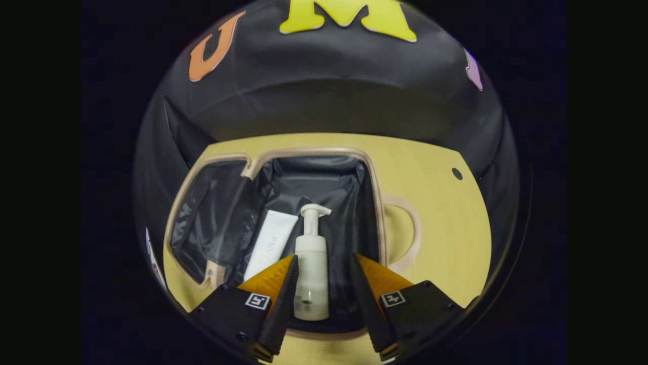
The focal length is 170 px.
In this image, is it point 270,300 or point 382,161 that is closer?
point 270,300

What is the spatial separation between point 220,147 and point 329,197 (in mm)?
390

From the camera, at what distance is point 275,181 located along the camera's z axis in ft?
1.055

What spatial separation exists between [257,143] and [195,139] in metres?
0.204

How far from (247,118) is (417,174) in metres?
0.498

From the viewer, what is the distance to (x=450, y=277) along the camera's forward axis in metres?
0.215

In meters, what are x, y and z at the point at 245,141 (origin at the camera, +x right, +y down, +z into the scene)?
(-0.230, -0.191, 0.437)

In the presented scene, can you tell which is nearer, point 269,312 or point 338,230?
point 269,312

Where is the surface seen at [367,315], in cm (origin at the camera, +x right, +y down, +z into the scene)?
(2.3, 6.8, 6.2)

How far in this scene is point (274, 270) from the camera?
4.71 inches

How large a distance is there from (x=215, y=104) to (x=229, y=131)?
0.356 ft

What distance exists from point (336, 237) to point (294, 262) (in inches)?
4.58

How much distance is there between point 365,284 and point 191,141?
552mm

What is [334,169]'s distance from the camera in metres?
0.302

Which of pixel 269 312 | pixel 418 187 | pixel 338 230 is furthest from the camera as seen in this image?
pixel 418 187

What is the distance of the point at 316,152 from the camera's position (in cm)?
28.5

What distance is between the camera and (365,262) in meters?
0.128

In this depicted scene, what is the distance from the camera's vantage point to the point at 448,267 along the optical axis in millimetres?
231

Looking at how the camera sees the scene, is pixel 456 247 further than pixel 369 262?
Yes

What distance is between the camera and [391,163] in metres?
0.401

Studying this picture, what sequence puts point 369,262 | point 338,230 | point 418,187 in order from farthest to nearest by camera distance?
point 418,187 > point 338,230 > point 369,262

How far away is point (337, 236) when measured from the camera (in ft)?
0.804

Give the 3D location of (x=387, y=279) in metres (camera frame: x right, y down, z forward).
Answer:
(0.045, 0.065, 0.097)
